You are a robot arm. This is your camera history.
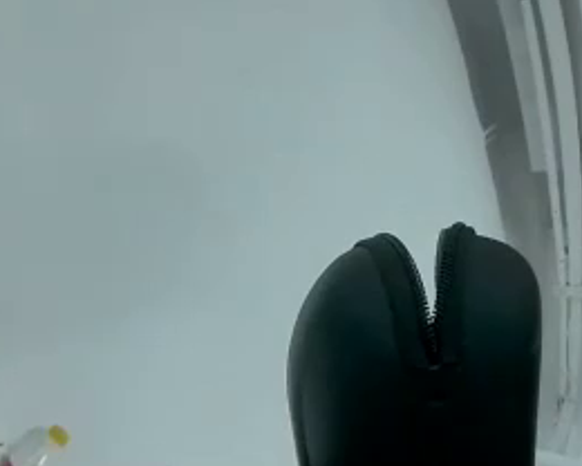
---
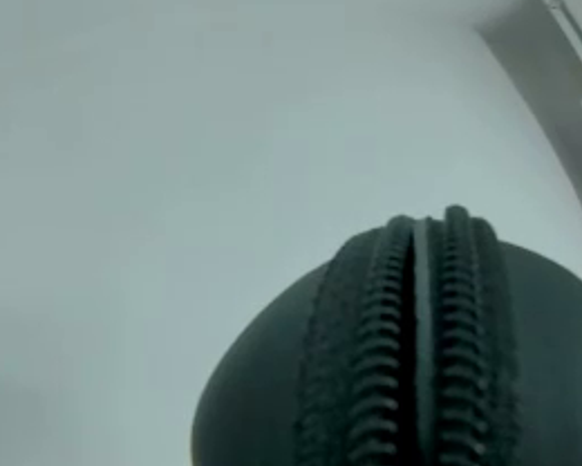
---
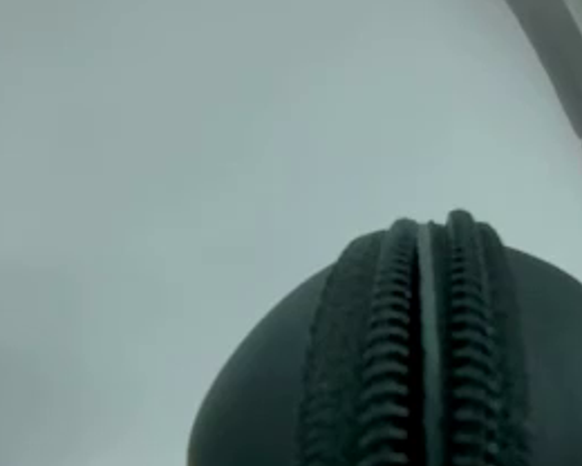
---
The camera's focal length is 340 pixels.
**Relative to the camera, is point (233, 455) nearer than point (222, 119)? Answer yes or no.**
Yes.

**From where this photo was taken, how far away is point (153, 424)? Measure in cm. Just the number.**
46.6

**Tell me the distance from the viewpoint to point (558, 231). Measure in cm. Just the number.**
92.7

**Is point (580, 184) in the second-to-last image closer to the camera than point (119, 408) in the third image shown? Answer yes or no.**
No.

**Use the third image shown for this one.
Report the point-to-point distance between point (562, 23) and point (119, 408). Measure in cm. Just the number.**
207.4

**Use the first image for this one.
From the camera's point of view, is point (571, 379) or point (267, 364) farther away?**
point (571, 379)

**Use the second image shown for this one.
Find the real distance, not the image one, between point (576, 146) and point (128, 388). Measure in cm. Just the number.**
196.3

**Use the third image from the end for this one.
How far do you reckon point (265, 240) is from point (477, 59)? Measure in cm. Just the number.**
155.2

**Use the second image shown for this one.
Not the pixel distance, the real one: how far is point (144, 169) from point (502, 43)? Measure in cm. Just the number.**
170.2

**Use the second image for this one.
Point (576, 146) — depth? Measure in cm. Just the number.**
131.8

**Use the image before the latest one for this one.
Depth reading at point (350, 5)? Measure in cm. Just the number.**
101.8

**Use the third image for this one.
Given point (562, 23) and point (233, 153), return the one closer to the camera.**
point (233, 153)

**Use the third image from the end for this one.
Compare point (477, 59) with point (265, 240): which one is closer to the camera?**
point (265, 240)

